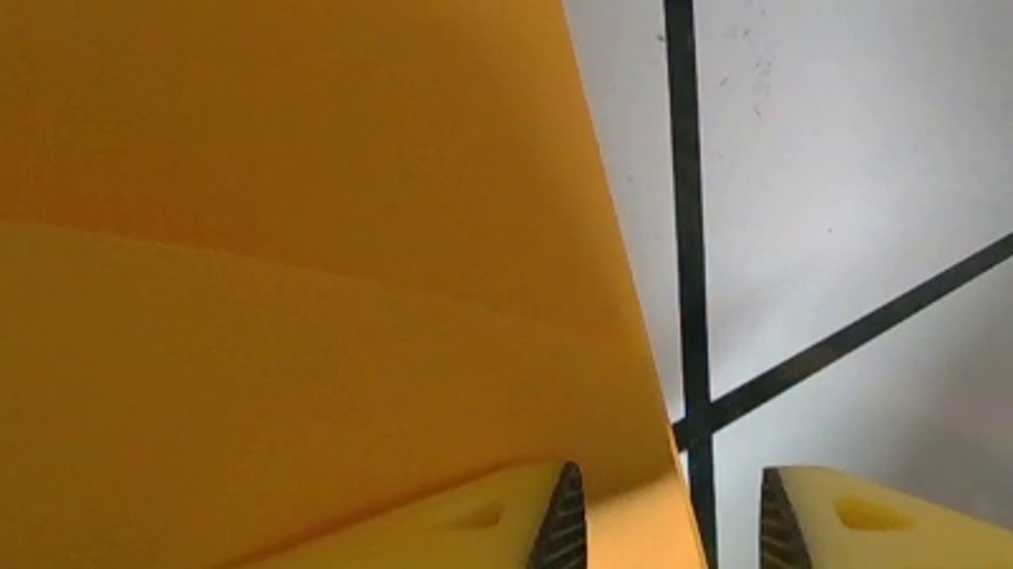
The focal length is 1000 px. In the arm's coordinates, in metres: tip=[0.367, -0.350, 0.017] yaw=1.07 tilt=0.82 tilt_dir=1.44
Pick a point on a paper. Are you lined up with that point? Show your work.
Paper: pixel (233, 41)
Where the gripper would land, going straight down: (619, 481)
Error right in the picture ≈ -0.034 m
Error up in the picture ≈ 0.046 m
Picture right, in the arm's axes = (cos(yaw), sin(yaw)) = (cos(1.07), sin(1.07)) = (0.480, 0.877)
Picture up, in the arm's axes = (-sin(yaw), cos(yaw)) = (-0.877, 0.480)
Move = error right × picture right + error up × picture up = -0.034 × (0.480, 0.877) + 0.046 × (-0.877, 0.480) = (-0.057, -0.008) m
Goal = tip + move = (0.367, -0.350) + (-0.057, -0.008) = (0.310, -0.358) m
Distance to move = √((-0.057)² + (-0.008)²) = 0.058 m
Lined up (within 0.02 m)? 0.058 ≥ 0.02, so no
